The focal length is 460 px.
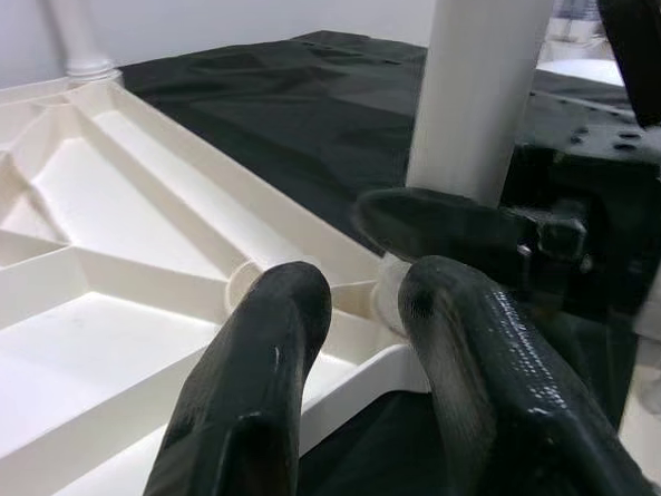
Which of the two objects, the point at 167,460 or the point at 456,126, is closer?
the point at 167,460

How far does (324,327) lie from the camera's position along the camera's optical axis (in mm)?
96

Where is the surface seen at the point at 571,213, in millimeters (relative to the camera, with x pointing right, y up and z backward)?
(62, 9, -117)

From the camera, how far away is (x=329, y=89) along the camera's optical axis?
50.9 cm

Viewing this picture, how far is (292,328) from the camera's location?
0.233 ft

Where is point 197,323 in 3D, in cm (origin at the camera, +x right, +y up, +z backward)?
(-6.0, -3.4, -20.1)

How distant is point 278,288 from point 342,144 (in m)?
0.316

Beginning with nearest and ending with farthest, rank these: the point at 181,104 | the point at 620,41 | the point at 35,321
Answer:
the point at 620,41 → the point at 35,321 → the point at 181,104

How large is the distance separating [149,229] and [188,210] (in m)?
0.028

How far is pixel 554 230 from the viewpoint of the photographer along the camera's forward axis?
114 millimetres

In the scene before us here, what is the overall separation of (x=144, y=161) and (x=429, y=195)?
25.5 centimetres

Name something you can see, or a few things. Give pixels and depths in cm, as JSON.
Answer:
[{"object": "leg", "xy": [477, 87], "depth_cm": 13.0}]

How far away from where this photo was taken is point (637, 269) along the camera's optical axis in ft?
0.379

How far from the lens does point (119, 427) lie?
0.487ft

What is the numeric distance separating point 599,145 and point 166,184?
254 mm

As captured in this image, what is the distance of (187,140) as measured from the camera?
0.325 meters

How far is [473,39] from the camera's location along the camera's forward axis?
12.0 centimetres

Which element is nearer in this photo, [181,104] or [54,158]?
[54,158]
